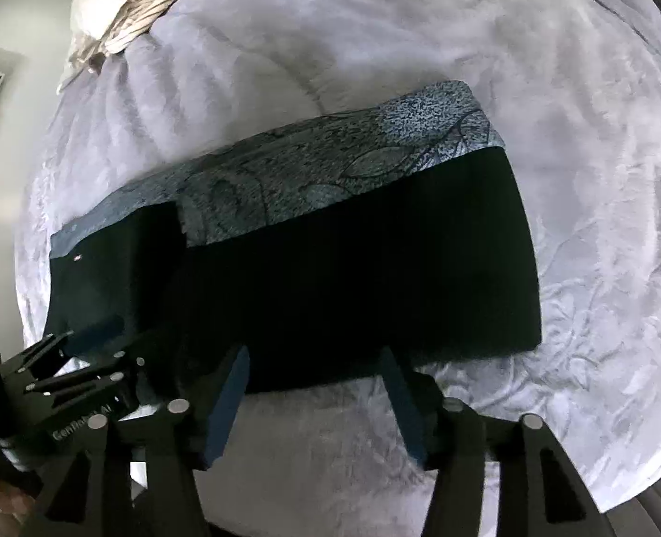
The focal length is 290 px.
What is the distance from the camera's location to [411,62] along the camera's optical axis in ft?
0.586

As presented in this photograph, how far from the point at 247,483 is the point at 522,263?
0.239m

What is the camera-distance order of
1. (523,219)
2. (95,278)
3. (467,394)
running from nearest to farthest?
1. (523,219)
2. (467,394)
3. (95,278)

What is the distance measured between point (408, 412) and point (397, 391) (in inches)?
0.53

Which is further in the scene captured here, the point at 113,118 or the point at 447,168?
the point at 113,118

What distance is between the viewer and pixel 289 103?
0.207 meters

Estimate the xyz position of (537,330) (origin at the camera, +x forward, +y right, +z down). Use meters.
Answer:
(0.122, 0.109, 0.031)

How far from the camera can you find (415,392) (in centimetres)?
8.1

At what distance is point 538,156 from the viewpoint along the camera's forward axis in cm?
14.9

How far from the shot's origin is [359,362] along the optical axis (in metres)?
0.161

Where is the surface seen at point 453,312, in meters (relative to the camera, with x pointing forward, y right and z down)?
(0.140, 0.063, 0.022)

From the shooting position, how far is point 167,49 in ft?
0.914

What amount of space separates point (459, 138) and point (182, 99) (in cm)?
28.0

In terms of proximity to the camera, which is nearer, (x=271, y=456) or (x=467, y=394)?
(x=467, y=394)

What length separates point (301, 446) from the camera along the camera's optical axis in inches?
6.71

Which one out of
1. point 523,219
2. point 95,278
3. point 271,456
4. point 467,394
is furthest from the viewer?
point 95,278

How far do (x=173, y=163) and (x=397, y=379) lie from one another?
27.0 centimetres

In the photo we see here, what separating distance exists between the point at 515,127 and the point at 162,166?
12.27 inches

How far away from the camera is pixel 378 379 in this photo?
167 mm

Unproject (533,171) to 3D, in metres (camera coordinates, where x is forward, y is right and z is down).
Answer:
(0.150, 0.134, -0.064)

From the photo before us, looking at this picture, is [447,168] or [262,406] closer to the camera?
[447,168]

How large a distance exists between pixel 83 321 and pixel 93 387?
10.13 inches

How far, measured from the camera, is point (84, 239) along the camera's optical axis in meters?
0.267
